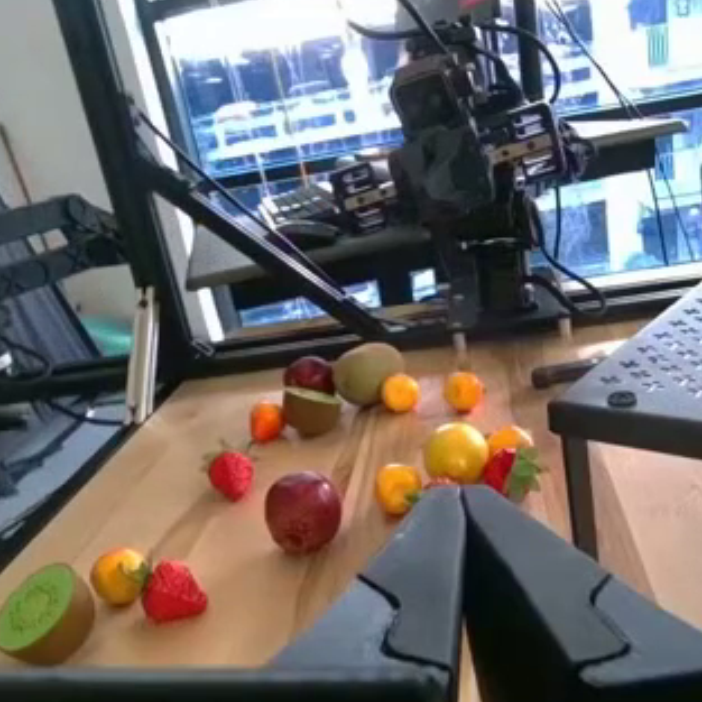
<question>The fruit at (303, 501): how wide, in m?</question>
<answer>0.044 m.</answer>
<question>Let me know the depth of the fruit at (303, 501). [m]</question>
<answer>0.428 m.</answer>
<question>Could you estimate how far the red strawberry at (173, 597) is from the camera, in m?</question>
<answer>0.393 m.</answer>
